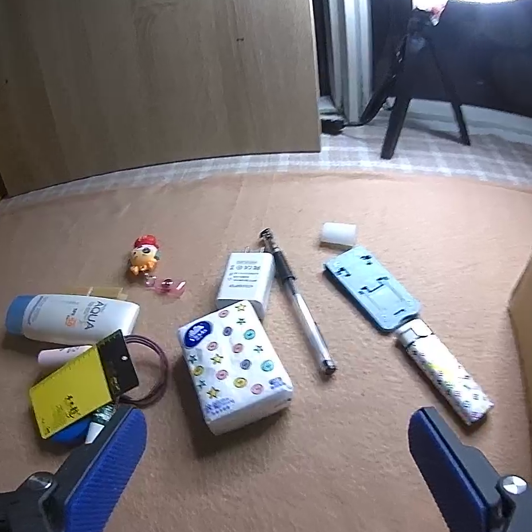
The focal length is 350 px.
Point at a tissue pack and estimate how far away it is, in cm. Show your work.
Position in the image: (234, 366)
Edge pixels: (191, 383), (274, 350)
Span in the image = sqrt((274 - 191)**2 + (383 - 350)**2) = 89 px
Real span ~ 5.4 cm
Distance from the camera = focal length * real span / span in the image = 350 * 5.4 / 89 = 21.2 cm
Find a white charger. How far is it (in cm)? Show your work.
Position in the image: (245, 276)
Edge pixels: (223, 272), (270, 288)
Span in the image = sqrt((270 - 223)**2 + (288 - 272)**2) = 50 px
Real span ~ 3.8 cm
Distance from the camera = focal length * real span / span in the image = 350 * 3.8 / 50 = 26.6 cm
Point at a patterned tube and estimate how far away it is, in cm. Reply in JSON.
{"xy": [443, 375], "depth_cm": 20.5}
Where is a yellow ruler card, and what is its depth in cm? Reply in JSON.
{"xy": [73, 389], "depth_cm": 22.1}
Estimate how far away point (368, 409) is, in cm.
20.9
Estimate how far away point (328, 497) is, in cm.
18.0
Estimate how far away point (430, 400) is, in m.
0.207
